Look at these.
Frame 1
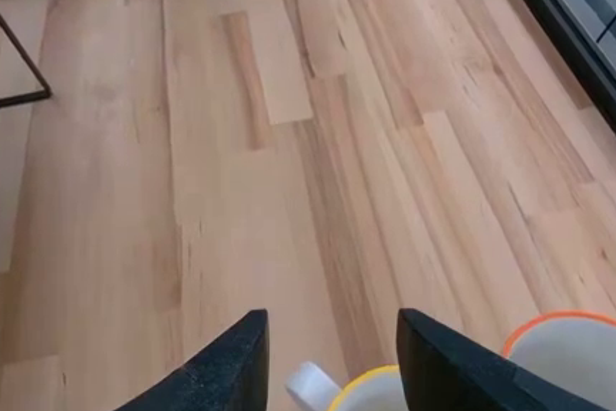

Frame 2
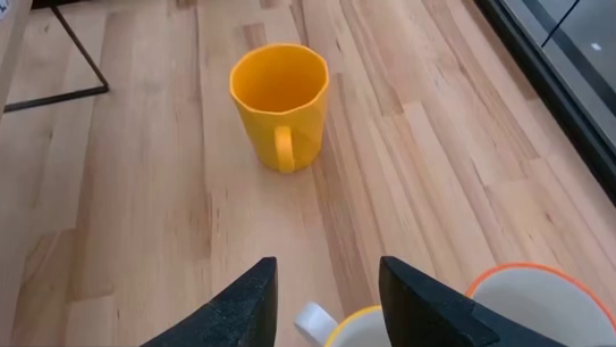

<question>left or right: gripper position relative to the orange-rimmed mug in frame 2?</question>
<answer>left</answer>
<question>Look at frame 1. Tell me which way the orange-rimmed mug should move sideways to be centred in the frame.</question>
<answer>left</answer>
